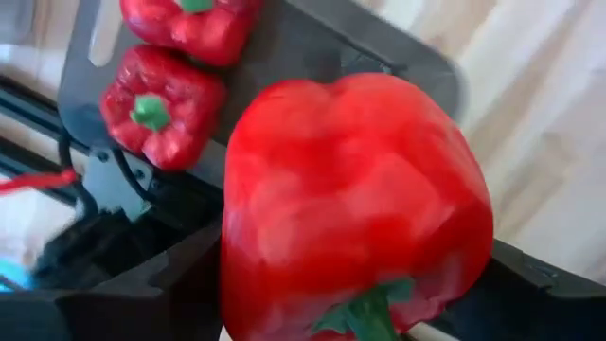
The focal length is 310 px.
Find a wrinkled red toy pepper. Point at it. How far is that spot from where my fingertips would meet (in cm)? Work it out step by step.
Where the fingertips would meet: at (334, 227), depth ≈ 11.0 cm
Wrinkled red toy pepper: at (203, 27), depth ≈ 16.7 cm
Forward = object depth − fingertip depth = 16.7 − 11.0 = 5.7 cm
Right of the fingertips ≈ -6.6 cm
Down from the fingertips ≈ -9.9 cm
Straight-line distance = √(forward² + right² + down²) = √(5.7² + (-6.6)² + (-9.9)²) = 13.2 cm
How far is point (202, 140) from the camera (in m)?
0.193
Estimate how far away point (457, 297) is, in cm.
7.9
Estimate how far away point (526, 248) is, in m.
0.283
